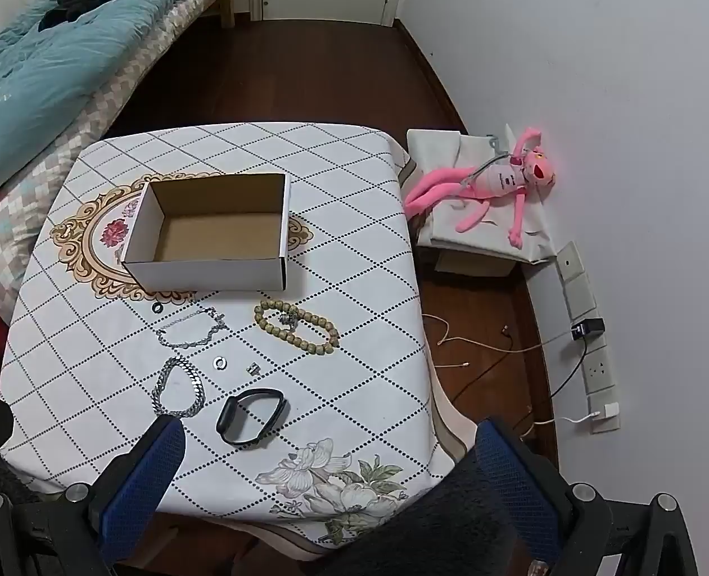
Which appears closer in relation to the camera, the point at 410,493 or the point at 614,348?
the point at 410,493

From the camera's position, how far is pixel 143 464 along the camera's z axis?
0.07 m

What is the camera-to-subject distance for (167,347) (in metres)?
0.34

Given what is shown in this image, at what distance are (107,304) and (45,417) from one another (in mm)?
169

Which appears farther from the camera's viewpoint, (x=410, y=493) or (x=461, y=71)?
(x=461, y=71)

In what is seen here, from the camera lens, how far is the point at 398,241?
449 millimetres

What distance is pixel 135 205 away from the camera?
0.42 meters

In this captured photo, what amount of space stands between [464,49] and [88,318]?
148.6 cm

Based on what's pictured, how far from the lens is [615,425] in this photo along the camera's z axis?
527 millimetres

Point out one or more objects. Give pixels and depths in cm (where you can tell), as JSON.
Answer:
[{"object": "thin silver chain bracelet", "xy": [193, 330]}, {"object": "thick silver link bracelet", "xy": [179, 386]}, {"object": "small earring", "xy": [253, 370], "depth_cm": 34.4}, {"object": "wooden bead bracelet", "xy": [298, 326]}, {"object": "pink plush toy", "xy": [496, 184], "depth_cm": 82.0}, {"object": "black watch band", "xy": [252, 415]}]

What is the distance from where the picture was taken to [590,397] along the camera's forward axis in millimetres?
623

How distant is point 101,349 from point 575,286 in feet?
2.97

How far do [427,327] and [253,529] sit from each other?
2.139ft

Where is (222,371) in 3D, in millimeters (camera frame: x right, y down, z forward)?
(-139, 87, 341)

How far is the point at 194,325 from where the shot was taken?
359 millimetres

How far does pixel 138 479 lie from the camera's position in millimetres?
66

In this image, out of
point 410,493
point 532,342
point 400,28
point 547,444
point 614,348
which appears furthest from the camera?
point 400,28

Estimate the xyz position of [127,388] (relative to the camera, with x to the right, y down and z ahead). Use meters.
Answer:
(-0.250, 0.107, 0.312)
